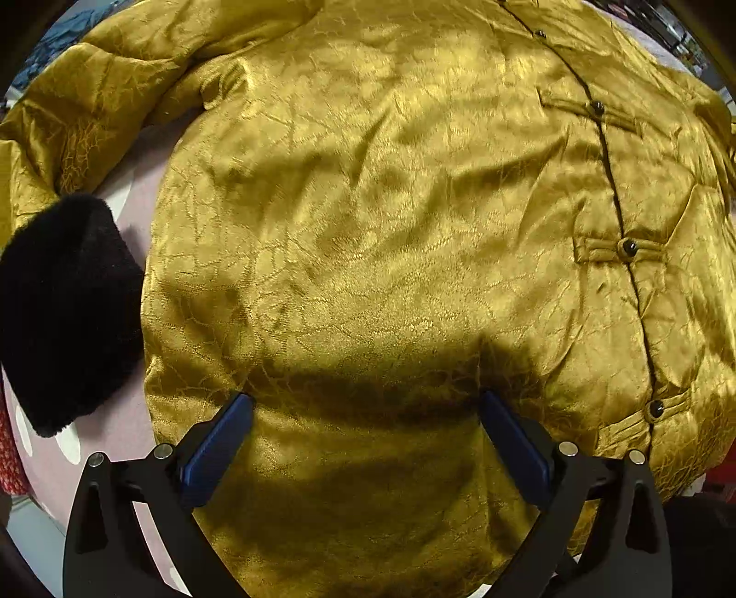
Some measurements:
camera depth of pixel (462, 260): 107 millimetres
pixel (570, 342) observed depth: 101 millimetres
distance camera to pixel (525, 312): 103 millimetres
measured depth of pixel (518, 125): 106 millimetres
